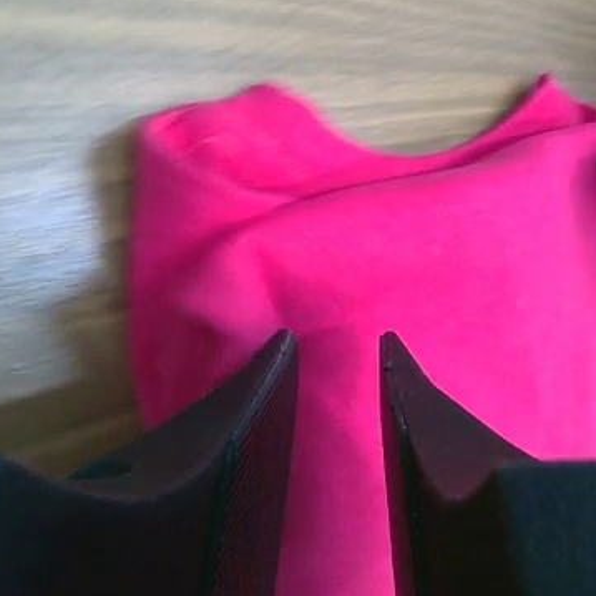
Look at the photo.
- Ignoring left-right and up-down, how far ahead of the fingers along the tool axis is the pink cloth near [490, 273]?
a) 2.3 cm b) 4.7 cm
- b
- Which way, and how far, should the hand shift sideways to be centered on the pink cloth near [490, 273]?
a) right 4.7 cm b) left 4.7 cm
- a
